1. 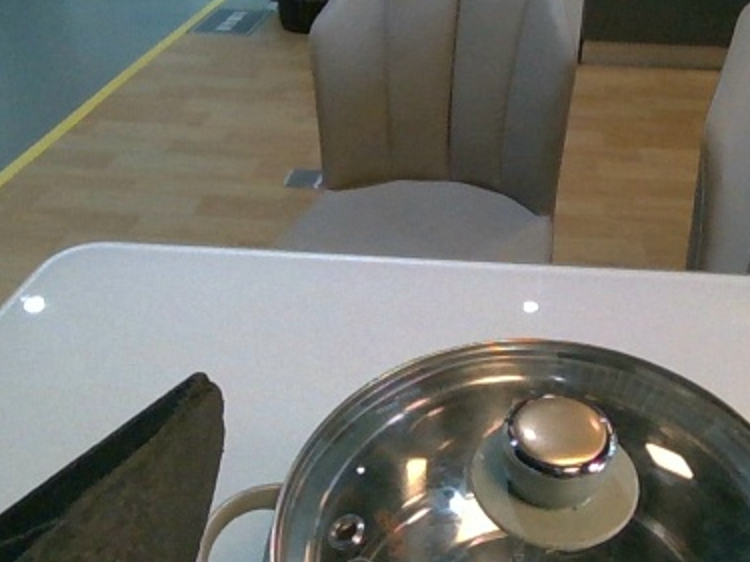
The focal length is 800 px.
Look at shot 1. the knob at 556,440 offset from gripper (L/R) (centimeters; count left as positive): -2.3
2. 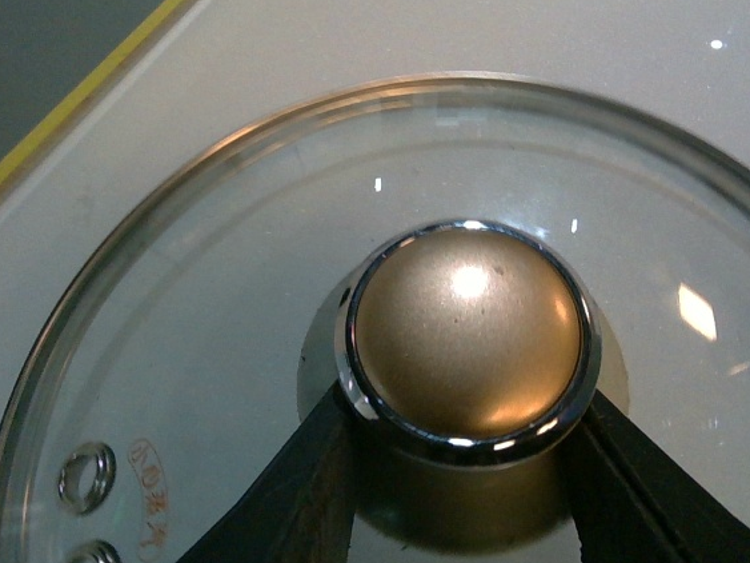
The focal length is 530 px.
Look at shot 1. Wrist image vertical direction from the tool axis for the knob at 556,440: down
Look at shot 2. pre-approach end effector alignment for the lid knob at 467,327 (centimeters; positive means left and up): [+0.0, +2.1]
